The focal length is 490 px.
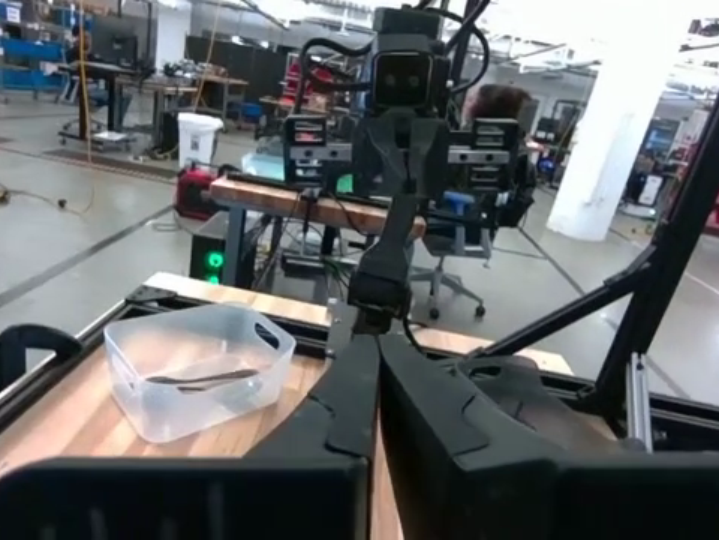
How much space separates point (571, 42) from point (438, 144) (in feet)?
17.83

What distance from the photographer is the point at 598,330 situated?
10.569ft

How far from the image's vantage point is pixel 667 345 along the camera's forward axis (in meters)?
3.21

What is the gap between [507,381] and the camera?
65.8 centimetres

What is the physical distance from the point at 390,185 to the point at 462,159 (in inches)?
2.89

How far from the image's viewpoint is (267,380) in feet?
1.91

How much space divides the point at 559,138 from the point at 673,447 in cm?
517.8

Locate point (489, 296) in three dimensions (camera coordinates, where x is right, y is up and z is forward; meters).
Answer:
(0.899, -0.183, 3.436)

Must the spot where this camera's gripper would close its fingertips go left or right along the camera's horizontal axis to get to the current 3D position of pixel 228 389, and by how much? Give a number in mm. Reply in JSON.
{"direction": "left", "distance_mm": 153}

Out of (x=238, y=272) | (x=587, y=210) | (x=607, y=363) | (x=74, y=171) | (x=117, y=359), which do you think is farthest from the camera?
(x=587, y=210)

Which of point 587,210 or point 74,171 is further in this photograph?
point 587,210

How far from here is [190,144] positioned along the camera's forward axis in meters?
4.78

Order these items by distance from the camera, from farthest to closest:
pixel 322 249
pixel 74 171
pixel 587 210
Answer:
pixel 587 210 > pixel 74 171 > pixel 322 249

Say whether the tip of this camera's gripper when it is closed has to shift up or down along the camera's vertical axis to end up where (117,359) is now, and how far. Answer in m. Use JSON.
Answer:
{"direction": "down", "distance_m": 0.078}

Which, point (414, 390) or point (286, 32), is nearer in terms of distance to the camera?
point (414, 390)

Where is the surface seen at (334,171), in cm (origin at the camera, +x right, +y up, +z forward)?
(-2.2, 8.4, 41.5)

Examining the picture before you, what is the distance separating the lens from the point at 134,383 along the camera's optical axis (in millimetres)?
498

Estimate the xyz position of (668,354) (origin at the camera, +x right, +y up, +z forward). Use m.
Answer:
(1.917, -0.527, 3.088)

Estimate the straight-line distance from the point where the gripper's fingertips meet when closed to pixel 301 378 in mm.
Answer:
581

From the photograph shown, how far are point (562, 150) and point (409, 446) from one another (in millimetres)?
5880

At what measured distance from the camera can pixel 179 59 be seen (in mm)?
5113

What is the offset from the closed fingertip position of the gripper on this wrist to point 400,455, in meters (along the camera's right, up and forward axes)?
(0.003, -0.012, -0.027)

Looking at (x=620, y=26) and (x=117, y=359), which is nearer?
(x=117, y=359)

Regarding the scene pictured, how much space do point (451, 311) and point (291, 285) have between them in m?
1.02

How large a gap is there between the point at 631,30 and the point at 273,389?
17.372ft

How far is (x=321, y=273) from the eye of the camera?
9.009ft

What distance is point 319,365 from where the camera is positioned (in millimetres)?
711
